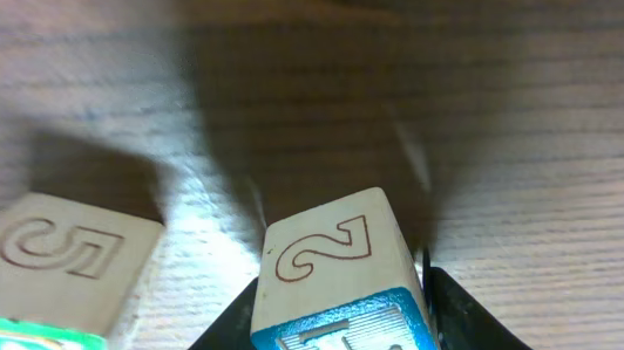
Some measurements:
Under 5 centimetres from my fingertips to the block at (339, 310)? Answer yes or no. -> yes
